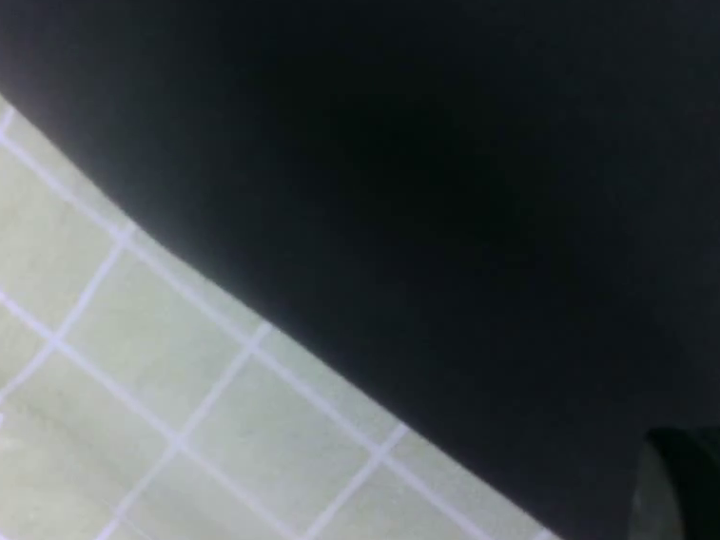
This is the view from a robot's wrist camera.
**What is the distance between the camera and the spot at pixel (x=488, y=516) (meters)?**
0.234

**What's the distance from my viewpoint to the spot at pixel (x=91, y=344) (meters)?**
0.252

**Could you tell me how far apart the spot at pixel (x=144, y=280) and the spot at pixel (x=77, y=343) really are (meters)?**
0.028

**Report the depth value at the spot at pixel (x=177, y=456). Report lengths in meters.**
0.250

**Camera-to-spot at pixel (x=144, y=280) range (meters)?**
0.246

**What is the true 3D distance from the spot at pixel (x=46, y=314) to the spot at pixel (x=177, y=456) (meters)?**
0.056

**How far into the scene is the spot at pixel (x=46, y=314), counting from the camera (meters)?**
0.253

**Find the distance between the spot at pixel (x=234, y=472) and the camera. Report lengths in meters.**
0.247

